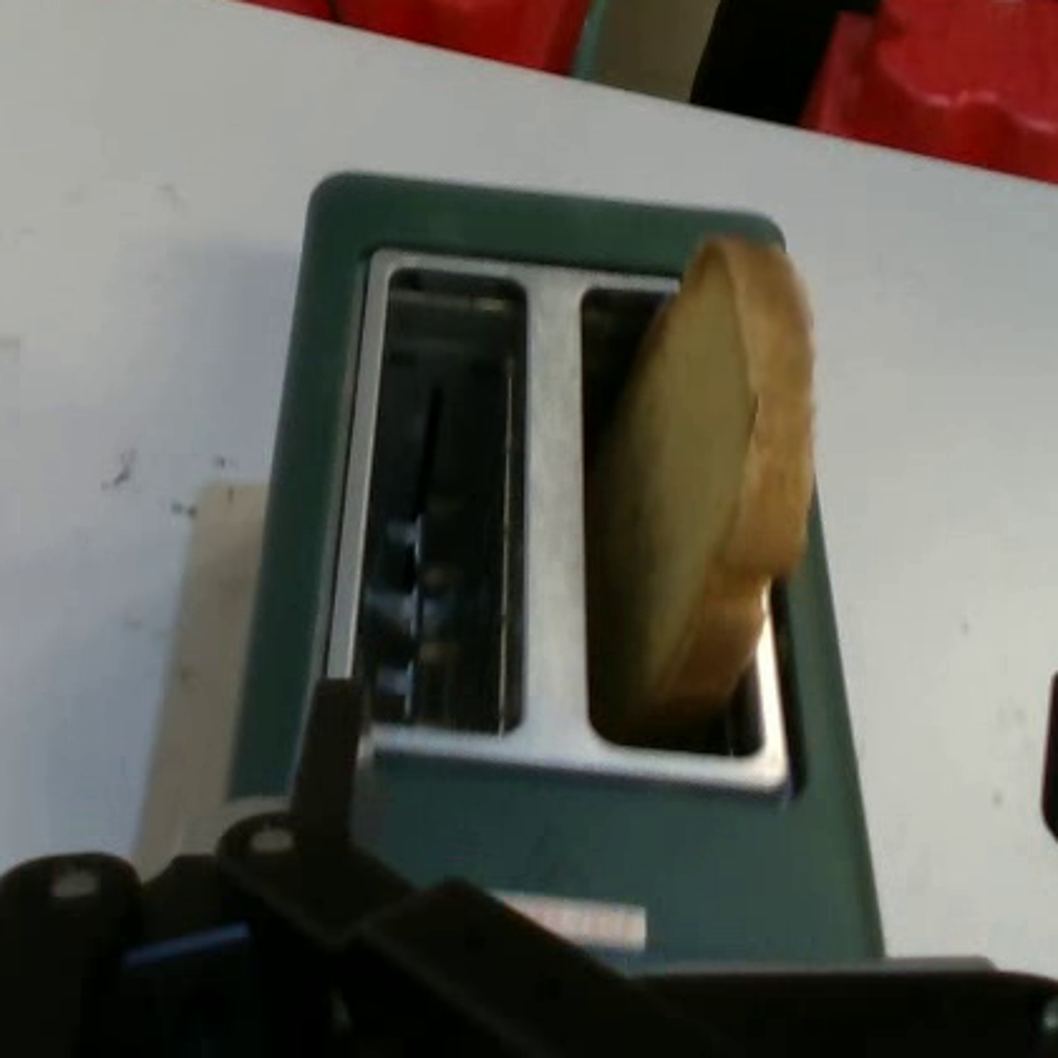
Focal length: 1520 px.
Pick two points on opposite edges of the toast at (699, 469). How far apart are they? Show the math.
Real size ≈ 10.6 cm
Endpoints: (699, 248), (699, 724)
Size in the image = 724 − 248 = 476 px
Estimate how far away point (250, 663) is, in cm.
31.3
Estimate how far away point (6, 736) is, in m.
0.46
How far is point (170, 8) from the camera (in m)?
0.70
